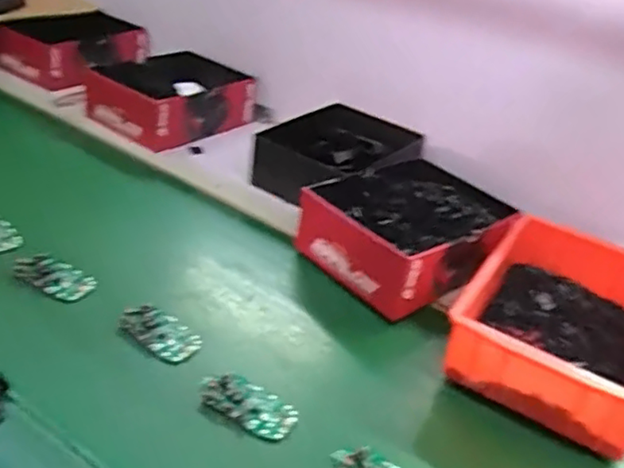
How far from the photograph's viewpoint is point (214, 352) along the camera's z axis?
2.262ft

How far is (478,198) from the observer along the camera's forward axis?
0.86 metres

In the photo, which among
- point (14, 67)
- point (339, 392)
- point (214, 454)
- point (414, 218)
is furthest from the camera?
point (14, 67)

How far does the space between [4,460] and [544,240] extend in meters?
0.66

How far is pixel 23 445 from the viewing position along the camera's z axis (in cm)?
57.1

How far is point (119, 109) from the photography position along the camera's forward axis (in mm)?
1054

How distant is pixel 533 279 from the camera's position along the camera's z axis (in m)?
0.82

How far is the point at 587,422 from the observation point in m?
0.60

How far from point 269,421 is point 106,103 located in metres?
0.69

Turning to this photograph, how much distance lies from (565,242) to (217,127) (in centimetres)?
63.6

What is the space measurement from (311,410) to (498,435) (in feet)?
0.63

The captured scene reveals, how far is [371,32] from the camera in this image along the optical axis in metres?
1.47

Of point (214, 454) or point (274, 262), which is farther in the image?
point (274, 262)

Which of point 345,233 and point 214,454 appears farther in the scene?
point 345,233

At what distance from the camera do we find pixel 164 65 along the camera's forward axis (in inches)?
46.99

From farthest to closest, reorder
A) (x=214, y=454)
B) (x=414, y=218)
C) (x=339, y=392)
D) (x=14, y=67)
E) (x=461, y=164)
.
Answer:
(x=14, y=67), (x=461, y=164), (x=414, y=218), (x=339, y=392), (x=214, y=454)

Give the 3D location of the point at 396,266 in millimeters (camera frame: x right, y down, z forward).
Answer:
(98, 37, 725)

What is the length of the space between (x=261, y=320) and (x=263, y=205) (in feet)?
0.84

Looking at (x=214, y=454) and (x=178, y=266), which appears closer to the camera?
(x=214, y=454)

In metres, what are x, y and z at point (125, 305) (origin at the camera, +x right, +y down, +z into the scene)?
(-0.210, 0.079, 0.728)

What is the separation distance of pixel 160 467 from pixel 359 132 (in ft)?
2.00

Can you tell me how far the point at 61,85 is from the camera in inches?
48.16

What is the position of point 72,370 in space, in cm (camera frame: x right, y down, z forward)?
(-23.8, 13.6, 65.2)
